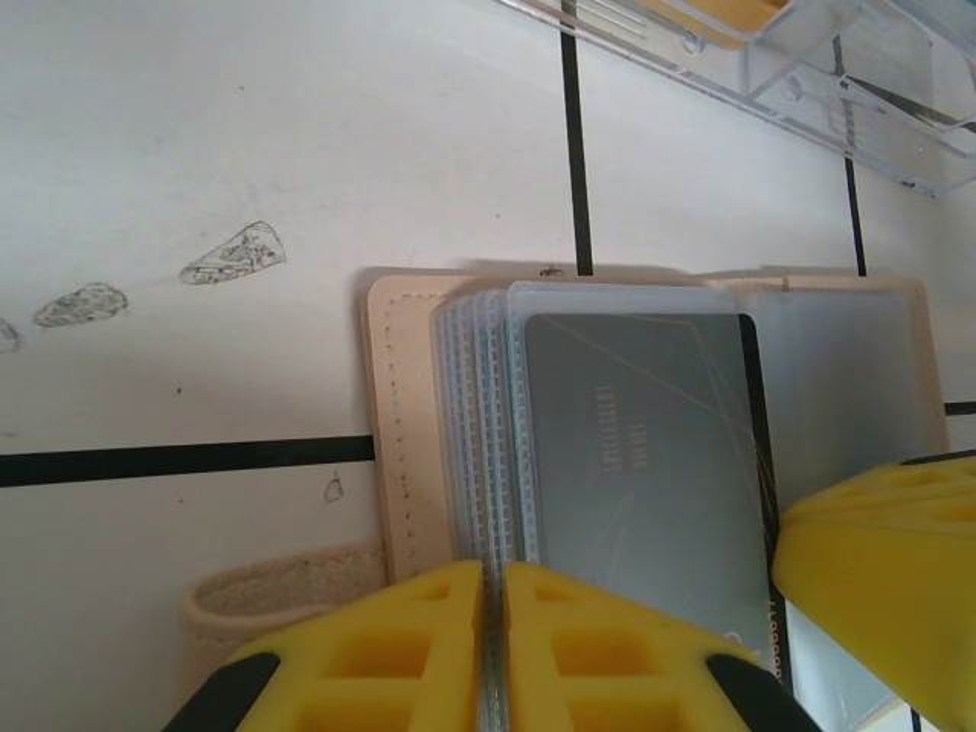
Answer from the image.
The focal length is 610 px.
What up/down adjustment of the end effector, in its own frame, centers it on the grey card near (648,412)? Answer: 1.6 centimetres up
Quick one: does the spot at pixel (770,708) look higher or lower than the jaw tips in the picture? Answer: lower
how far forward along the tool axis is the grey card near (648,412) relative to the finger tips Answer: approx. 2.7 centimetres
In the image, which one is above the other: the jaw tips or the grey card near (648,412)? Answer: the grey card near (648,412)
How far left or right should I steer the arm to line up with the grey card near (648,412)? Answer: 2.8 centimetres right
